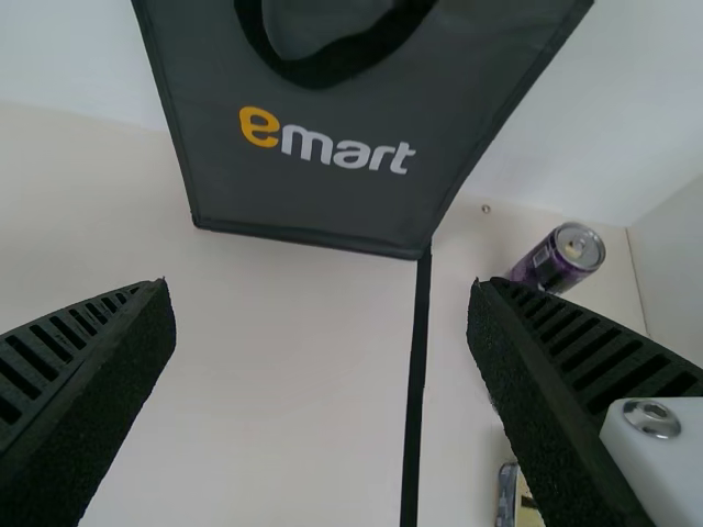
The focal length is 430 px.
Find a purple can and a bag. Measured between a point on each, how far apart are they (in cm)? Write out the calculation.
Purple can: at (569, 255), depth ≈ 42.3 cm
Bag: at (343, 143), depth ≈ 36.3 cm
Offset in the image plane ≈ 24.0 cm
Depth offset = 42.3 − 36.3 = 6.0 cm
Total distance = √(offset in the image plane² + depth offset²) = √(24.0² + 6.0²) = 24.7 cm
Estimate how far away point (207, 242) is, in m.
0.53
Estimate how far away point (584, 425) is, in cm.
6.6
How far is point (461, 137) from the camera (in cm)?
35.8
